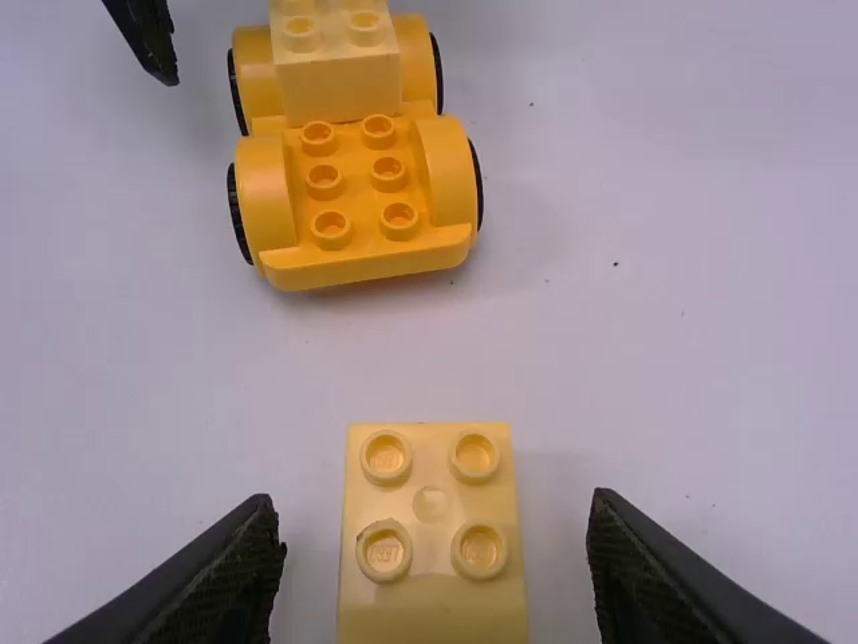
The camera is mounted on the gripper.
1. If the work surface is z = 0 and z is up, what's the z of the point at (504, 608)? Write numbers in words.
two centimetres
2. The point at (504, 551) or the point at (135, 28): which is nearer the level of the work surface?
the point at (504, 551)
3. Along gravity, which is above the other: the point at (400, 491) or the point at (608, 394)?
the point at (400, 491)
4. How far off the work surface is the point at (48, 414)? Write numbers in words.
zero centimetres
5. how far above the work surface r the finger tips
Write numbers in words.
two centimetres
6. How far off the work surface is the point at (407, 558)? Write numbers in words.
two centimetres
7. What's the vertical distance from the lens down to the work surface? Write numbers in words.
twelve centimetres
